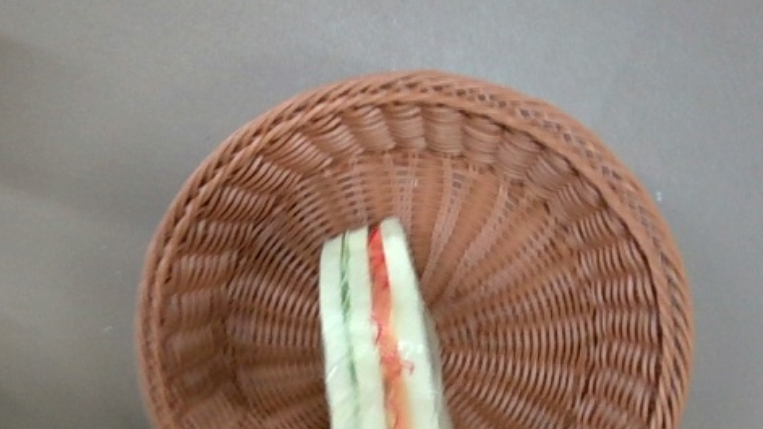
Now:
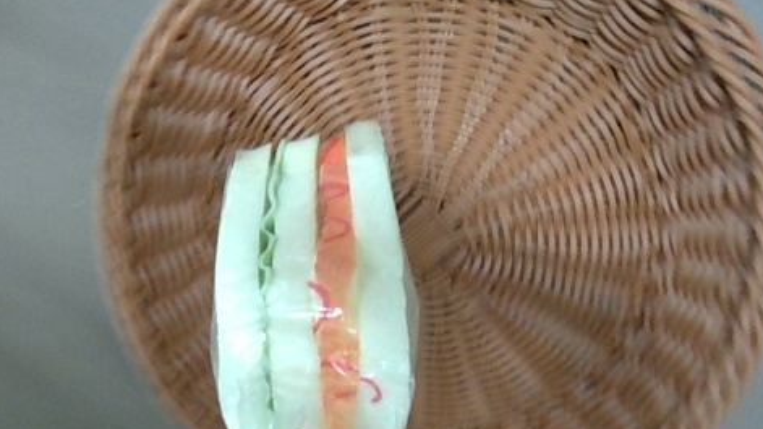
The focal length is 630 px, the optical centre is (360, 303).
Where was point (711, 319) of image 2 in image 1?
[638, 388]
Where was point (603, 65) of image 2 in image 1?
[536, 200]
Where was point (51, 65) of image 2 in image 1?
[81, 217]
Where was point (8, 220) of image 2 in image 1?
[44, 347]
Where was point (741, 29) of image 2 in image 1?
[631, 184]
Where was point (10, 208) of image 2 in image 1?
[46, 336]
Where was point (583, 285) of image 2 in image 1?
[538, 367]
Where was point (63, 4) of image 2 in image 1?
[92, 168]
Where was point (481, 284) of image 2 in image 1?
[456, 372]
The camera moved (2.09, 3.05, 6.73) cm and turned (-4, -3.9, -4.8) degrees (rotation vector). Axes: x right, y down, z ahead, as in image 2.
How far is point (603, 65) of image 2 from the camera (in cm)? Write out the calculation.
In image 1: (536, 200)
Lens distortion: small
Corrected for the turn = (536, 200) rotated by (4, 3.9, 4.8) degrees = (596, 169)
Parallax in y = 169 - 65 = 104 px
Pixels from centre = 169 - 303 = -134 px
Depth = (focal length · move down - pixels from centre · move ahead) / parallax = (630 · 3.05 - (-134) · 6.73) / 104 = (1921.5 - (-901.82)) / 104 = 2823.32 / 104 = 27.1 cm
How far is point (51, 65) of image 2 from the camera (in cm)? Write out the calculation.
In image 1: (81, 217)
Lens distortion: small
Corrected for the turn = (81, 217) rotated by (4, 3.9, 4.8) degrees = (137, 154)
Parallax in y = 154 - 65 = 89 px
Pixels from centre = 154 - 303 = -149 px
Depth = (focal length · move down - pixels from centre · move ahead) / parallax = (630 · 3.05 - (-149) · 6.73) / 89 = (1921.5 - (-1002.77)) / 89 = 2924.27 / 89 = 32.9 cm
